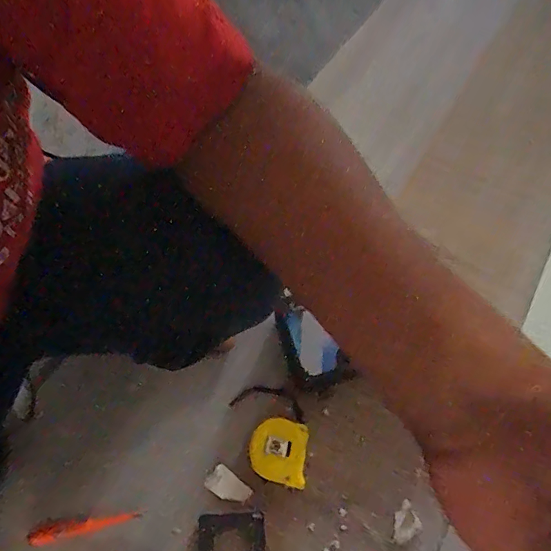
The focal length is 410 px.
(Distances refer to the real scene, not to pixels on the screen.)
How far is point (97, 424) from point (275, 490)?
25.2 cm

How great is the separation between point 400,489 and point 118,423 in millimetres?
381

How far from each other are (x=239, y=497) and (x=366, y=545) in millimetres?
170

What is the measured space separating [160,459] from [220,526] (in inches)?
4.52

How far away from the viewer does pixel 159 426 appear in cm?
56.0

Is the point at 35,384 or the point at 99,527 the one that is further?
the point at 99,527

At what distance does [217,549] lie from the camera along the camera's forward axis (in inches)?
20.17

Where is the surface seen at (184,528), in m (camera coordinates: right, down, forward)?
(-0.116, 0.321, 0.520)

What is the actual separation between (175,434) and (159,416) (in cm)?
3.3

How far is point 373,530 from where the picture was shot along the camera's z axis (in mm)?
521

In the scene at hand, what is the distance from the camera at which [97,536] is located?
0.513 meters

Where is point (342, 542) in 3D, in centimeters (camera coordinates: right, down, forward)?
(8.4, 33.8, 51.9)

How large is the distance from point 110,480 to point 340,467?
0.301 m

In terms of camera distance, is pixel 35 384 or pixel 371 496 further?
pixel 371 496

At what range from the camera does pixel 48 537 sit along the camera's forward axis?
50.4cm

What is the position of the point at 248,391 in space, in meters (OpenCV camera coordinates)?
(-0.038, 0.166, 0.587)

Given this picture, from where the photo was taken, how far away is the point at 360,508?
0.532 m

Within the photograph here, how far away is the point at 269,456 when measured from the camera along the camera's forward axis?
0.534 metres

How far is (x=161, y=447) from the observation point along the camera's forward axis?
0.553 metres

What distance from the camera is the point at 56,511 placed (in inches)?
20.20
